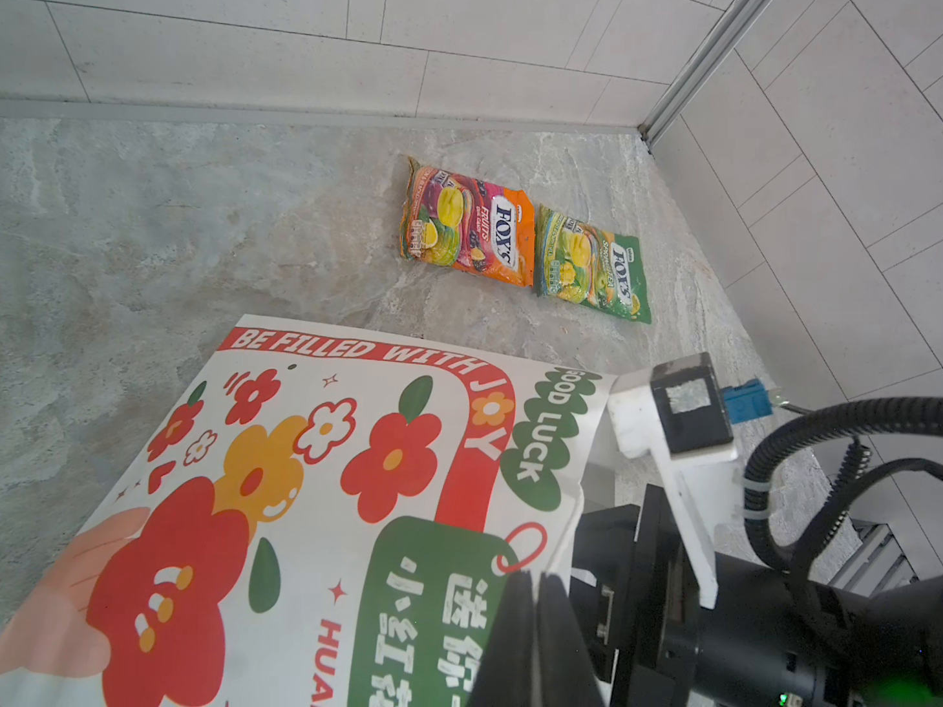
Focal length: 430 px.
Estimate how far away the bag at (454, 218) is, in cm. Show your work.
Real size ≈ 16.3 cm
Edge pixels: (404, 206), (533, 238)
Size in the image = sqrt((533 - 404)^2 + (238 - 206)^2) = 133 px
Depth = focal length * real size / size in the image = 430 * 16.3 / 133 = 52.7 cm
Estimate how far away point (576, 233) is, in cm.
58.5
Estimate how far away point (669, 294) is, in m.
0.65
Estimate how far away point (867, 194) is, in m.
0.59
